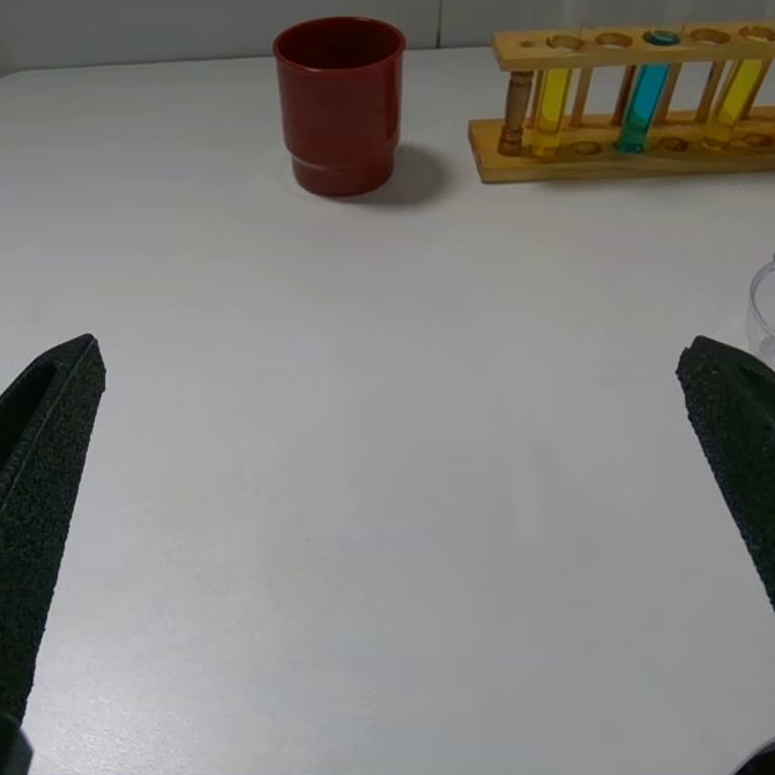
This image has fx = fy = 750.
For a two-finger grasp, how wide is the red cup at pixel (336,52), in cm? ~7.2cm
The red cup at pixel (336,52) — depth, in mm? ~494mm
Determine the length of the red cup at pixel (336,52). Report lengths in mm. ~115mm
